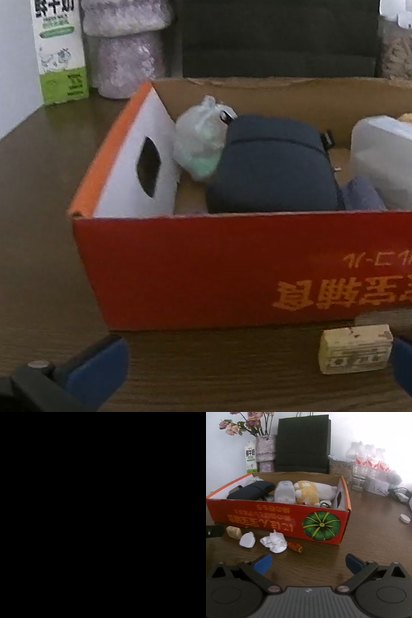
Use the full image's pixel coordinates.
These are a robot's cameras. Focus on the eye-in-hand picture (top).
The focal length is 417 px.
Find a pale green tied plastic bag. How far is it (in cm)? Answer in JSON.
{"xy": [201, 138], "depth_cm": 29.6}
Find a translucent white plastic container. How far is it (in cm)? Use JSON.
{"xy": [408, 170], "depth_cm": 24.7}
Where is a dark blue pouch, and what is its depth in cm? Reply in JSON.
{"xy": [273, 164], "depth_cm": 22.5}
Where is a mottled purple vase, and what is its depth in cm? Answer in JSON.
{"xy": [125, 9], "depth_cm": 45.1}
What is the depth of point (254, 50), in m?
0.497
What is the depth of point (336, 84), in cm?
35.7
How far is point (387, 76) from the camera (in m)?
0.525
